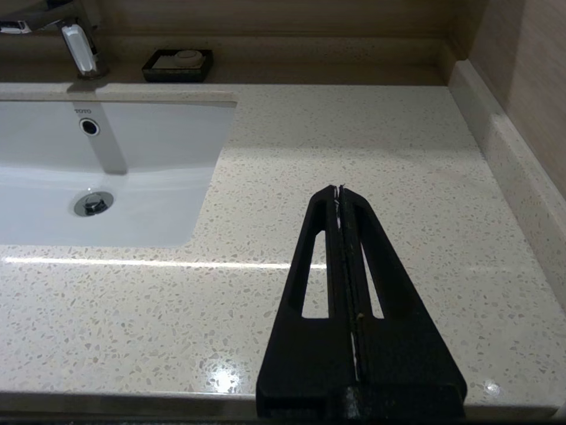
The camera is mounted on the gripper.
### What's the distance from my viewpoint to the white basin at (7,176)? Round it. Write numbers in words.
Sixty-five centimetres

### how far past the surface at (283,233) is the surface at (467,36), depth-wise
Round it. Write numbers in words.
Fourteen centimetres

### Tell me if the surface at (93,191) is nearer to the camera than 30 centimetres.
No

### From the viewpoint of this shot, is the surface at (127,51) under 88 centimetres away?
Yes

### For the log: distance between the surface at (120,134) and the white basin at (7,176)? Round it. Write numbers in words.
Twenty-one centimetres

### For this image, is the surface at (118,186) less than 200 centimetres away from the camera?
Yes

